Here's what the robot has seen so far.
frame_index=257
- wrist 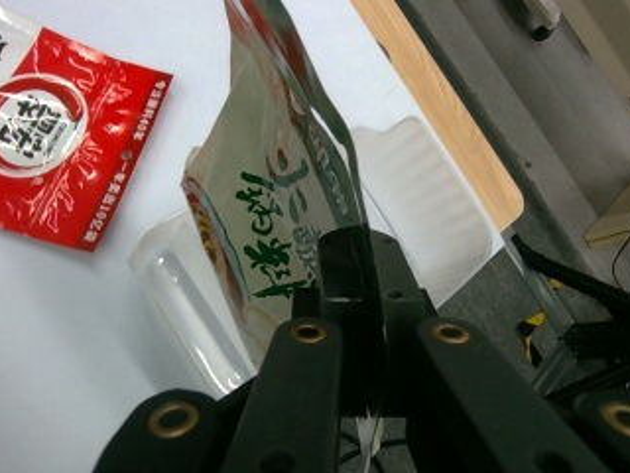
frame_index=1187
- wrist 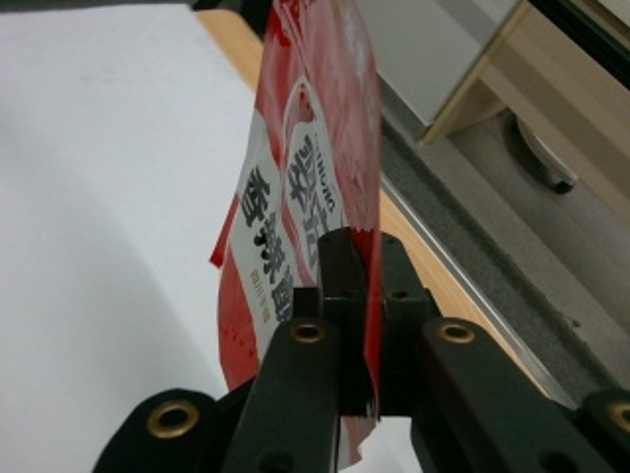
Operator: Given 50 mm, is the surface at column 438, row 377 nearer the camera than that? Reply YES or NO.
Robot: NO
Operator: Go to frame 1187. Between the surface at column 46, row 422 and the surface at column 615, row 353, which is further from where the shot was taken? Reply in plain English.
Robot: Of the surface at column 615, row 353 and the surface at column 46, row 422, the more distant from the viewpoint is the surface at column 615, row 353.
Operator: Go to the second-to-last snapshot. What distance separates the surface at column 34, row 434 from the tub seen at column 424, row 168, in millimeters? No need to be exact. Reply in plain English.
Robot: Measured in 3D, the distance from the surface at column 34, row 434 to the tub seen at column 424, row 168 is 322 mm.
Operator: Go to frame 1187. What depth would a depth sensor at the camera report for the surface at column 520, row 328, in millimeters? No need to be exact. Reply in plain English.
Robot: Measured from the camera, the surface at column 520, row 328 is 1300 mm away.
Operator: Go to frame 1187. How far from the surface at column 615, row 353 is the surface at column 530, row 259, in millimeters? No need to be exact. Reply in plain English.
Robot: The segment joining the surface at column 530, row 259 and the surface at column 615, row 353 has a length of 389 mm.
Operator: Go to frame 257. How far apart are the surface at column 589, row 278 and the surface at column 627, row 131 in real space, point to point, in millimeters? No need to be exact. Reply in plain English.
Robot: Going straight from the surface at column 589, row 278 to the surface at column 627, row 131 covers 959 mm.
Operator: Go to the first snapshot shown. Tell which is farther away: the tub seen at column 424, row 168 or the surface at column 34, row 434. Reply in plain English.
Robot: Between the tub seen at column 424, row 168 and the surface at column 34, row 434, the greater distance from the camera belongs to the tub seen at column 424, row 168.
